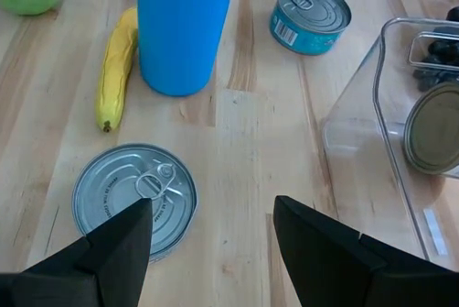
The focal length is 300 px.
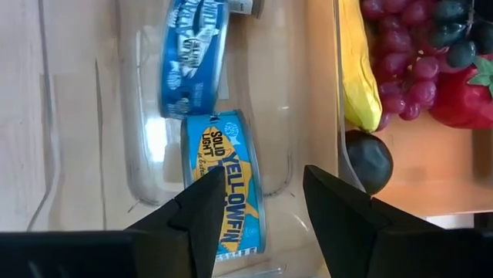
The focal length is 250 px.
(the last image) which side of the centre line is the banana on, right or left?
right

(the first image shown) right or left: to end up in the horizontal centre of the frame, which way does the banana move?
right

